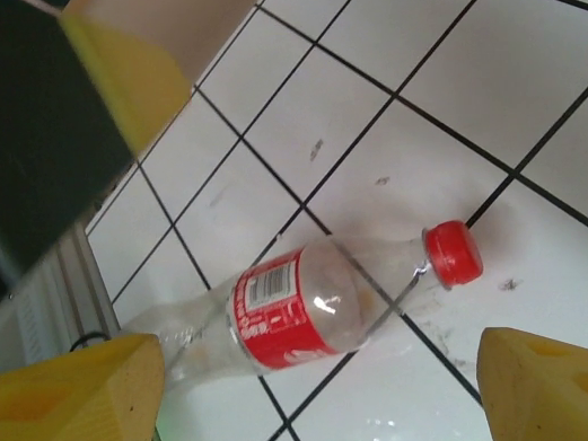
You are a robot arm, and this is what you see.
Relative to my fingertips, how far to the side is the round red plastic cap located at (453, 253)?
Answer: Right 6.4 cm
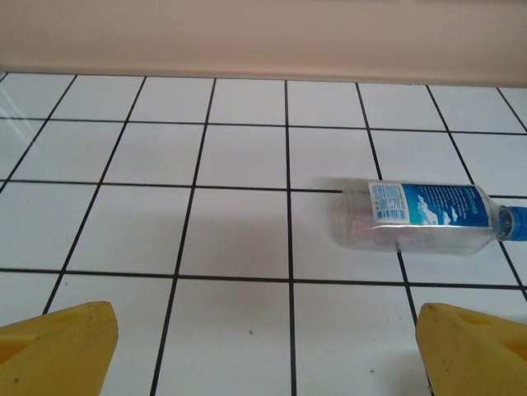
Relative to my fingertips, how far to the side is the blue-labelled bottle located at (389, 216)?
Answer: Right 9.9 cm
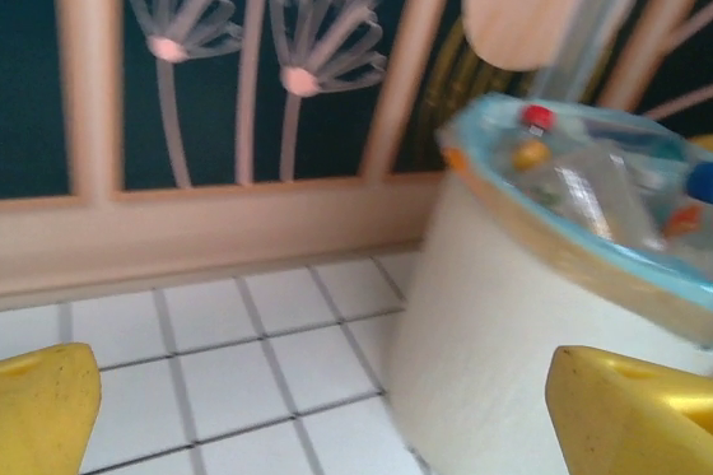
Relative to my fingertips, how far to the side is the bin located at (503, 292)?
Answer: Right 12.8 cm
